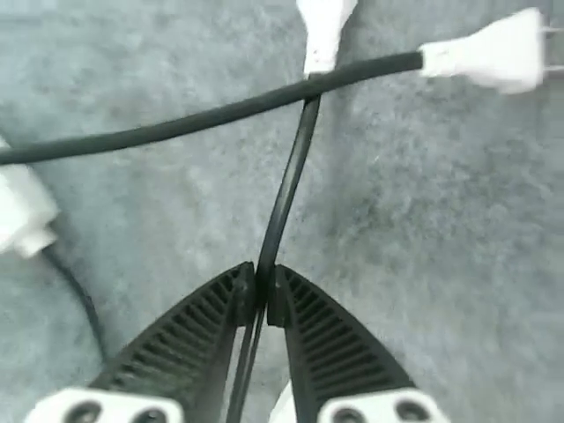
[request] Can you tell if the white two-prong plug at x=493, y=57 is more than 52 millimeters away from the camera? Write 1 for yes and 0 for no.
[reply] 1
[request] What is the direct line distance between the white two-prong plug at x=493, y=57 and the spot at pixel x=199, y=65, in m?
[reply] ~0.100 meters
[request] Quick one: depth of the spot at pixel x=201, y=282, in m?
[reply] ~0.166 meters
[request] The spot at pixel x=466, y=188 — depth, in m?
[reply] ~0.146 meters
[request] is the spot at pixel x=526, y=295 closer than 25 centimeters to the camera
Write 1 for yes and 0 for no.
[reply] 1
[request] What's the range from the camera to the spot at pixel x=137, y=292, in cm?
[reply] ~17.0 centimeters
